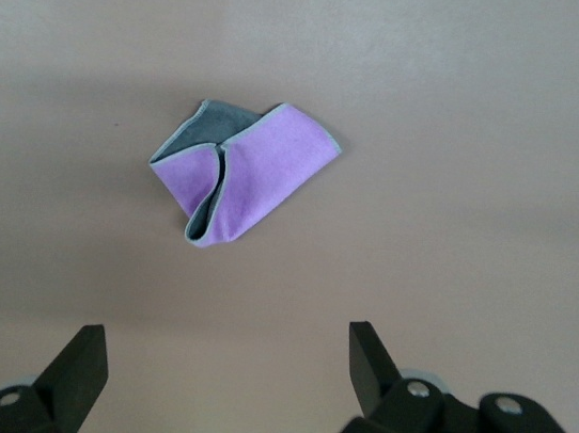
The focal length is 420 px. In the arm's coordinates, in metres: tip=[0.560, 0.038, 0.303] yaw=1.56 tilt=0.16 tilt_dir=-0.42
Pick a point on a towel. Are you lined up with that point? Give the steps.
Towel: at (260, 174)
Spot straight below the gripper: (261, 161)
Error right in the image: about -0.002 m
Error up in the image: about -0.014 m
Image right, in the arm's axes = (cos(yaw), sin(yaw)) = (cos(1.56), sin(1.56)) = (0.011, 1.000)
Image up, in the arm's axes = (-sin(yaw), cos(yaw)) = (-1.000, 0.011)
Move = error right * image right + error up * image up = -0.002 * (0.011, 1.000) + (-0.014) * (-1.000, 0.011) = (0.014, -0.002) m
New position = tip + move = (0.560, 0.038) + (0.014, -0.002) = (0.574, 0.036) m
Distance to move = sqrt(0.014^2 + (-0.002)^2) = 0.014 m
Lined up (within 0.02 m)? 0.014 < 0.02, so yes
